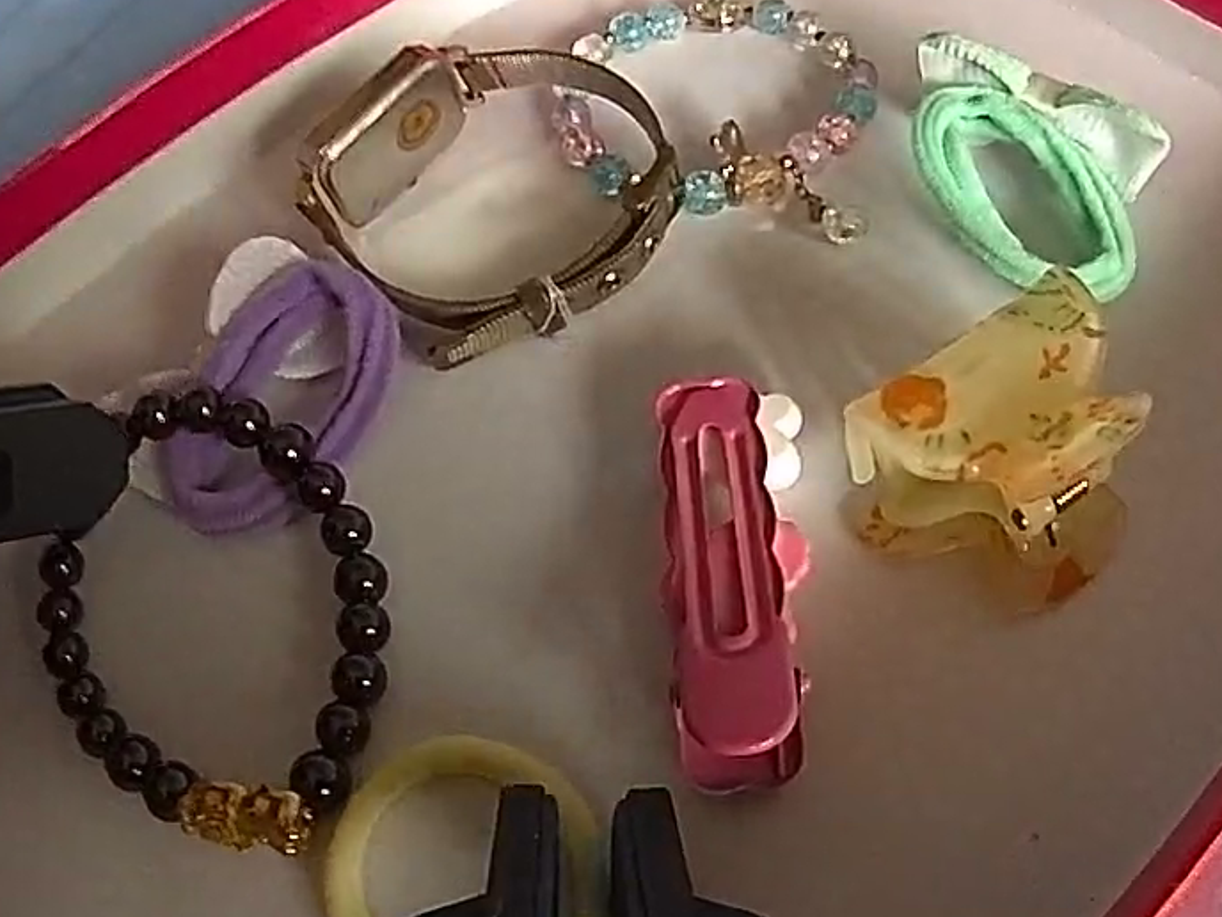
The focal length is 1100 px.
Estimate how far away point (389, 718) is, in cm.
14.6
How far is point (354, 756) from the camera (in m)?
0.143
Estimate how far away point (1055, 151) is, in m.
0.161
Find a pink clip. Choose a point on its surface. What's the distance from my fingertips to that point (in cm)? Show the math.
Where the fingertips would meet: pixel (566, 837), depth: about 12.9 cm
Pink clip: pixel (736, 562), depth: about 13.8 cm
Ahead = object depth - fingertip depth = 13.8 - 12.9 = 0.9 cm
Right of the fingertips: about 2.2 cm
Down from the fingertips: about -3.3 cm
Total distance = sqrt(ahead^2 + right^2 + down^2) = sqrt(0.9^2 + 2.2^2 + (-3.3)^2) = 4.1 cm
